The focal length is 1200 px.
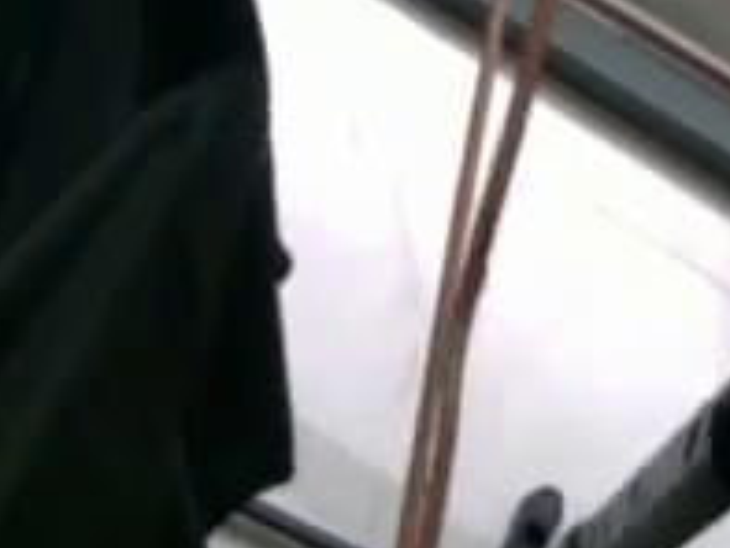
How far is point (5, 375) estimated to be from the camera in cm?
14.3

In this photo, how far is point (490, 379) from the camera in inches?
48.43

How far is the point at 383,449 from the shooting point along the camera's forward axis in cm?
119.1

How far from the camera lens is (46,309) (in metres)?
0.151

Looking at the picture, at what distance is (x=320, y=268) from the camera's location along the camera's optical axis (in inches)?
49.54

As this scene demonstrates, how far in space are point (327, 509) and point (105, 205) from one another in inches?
40.48

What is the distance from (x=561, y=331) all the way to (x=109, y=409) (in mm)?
1126

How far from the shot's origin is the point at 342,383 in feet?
3.977

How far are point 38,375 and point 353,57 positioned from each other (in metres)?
1.239

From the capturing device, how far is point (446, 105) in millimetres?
1345

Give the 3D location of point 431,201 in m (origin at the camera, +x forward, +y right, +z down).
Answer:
(1.300, 0.073, -0.078)

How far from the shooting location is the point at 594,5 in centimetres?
135.9

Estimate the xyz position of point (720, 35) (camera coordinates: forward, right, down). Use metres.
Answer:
(1.307, 0.402, -0.270)

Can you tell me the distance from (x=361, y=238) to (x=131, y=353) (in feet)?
3.663

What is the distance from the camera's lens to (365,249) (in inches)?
49.89

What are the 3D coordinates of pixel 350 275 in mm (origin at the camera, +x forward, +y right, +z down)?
(1255, -11, 0)
